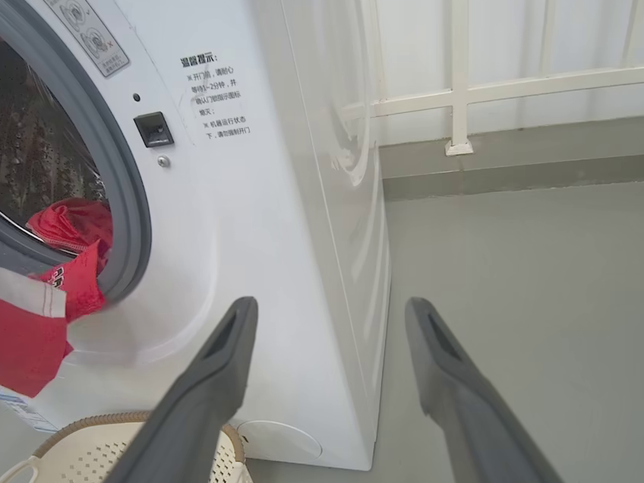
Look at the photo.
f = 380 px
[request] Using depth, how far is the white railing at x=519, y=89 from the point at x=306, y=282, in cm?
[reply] ~87.7 centimetres.
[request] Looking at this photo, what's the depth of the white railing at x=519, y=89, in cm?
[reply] ~89.0 centimetres.
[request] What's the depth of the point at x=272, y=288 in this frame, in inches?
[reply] ~11.3 inches.
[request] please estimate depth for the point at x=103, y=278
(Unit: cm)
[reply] ~34.8 centimetres.
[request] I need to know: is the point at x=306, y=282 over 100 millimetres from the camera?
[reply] Yep.
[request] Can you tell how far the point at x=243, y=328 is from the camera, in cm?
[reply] ~8.7 centimetres.
